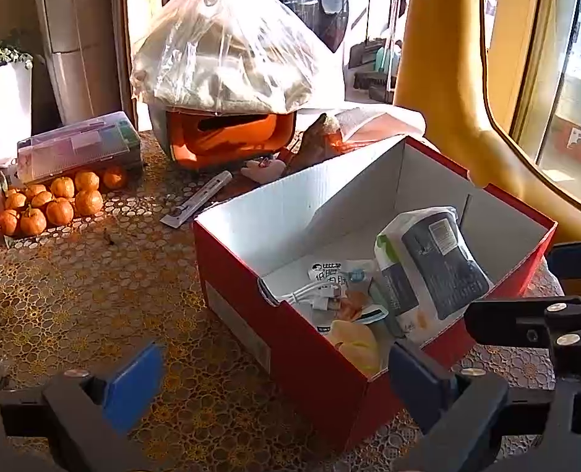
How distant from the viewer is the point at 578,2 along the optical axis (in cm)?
74.5

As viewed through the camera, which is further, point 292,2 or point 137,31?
point 292,2

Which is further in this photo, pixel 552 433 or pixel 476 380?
pixel 476 380

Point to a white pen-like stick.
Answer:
[200, 197]

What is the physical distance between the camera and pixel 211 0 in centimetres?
48.7

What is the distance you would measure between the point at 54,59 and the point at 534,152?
1.626m

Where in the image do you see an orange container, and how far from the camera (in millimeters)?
[231, 135], 611 millimeters

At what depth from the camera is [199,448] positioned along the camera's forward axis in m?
0.330

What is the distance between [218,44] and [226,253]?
291mm

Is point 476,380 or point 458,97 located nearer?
point 476,380

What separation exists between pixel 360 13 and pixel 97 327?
2144 mm

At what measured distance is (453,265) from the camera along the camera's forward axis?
1.267 feet

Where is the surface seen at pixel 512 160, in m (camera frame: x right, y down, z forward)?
(0.376, -0.127, 0.715)

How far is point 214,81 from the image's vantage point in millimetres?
521

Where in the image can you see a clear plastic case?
(77,147)

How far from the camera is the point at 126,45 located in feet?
4.598

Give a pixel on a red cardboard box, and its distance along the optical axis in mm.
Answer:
(293, 345), 322 mm

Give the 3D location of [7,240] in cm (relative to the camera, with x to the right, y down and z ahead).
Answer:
(-35.8, 0.6, 51.0)

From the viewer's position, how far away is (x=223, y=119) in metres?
0.590

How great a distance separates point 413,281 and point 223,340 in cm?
18.3

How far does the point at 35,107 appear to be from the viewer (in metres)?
1.608
